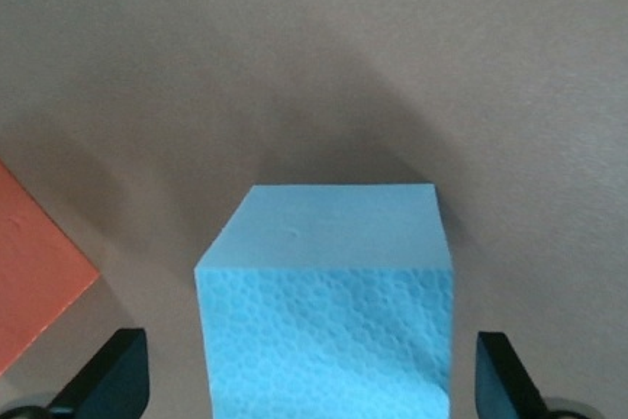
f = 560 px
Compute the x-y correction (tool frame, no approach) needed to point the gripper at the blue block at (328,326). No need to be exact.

0 inches to the right, 1 inch up

